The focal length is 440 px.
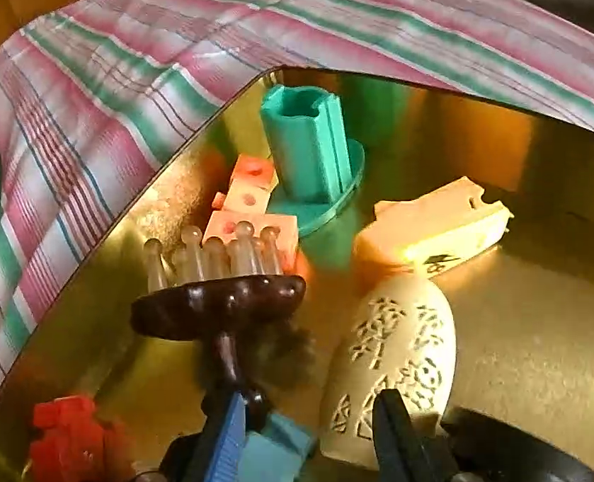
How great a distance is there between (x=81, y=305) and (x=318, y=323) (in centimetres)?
10.2

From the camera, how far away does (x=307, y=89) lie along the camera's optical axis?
0.194 metres

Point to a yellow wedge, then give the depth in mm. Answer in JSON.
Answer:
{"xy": [431, 231], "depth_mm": 169}

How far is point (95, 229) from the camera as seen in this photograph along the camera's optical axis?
0.806ft

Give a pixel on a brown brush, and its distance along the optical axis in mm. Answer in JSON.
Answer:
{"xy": [219, 301], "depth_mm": 140}

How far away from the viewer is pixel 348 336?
15.3 cm

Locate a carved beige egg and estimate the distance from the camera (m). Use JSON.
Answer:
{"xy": [389, 358], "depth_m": 0.139}

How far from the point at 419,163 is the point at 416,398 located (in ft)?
0.440

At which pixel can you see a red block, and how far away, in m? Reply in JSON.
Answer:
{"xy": [70, 443], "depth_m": 0.134}

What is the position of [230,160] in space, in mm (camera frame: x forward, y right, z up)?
(221, -34, 42)

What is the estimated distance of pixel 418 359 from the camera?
13.8 centimetres

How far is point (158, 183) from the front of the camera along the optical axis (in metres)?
0.187

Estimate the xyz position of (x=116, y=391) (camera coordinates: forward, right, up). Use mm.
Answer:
(181, -85, -68)

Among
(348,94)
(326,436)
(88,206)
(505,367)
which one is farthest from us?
(88,206)

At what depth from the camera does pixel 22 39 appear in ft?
1.789

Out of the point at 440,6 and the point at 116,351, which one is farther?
the point at 440,6

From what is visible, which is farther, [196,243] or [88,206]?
[88,206]

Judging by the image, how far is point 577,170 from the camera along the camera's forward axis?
0.567 feet

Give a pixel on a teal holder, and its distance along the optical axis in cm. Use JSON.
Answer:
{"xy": [311, 146], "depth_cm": 19.0}

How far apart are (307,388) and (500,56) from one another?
273 mm

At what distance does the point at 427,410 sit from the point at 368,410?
0.020 m

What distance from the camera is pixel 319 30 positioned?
1.107 feet
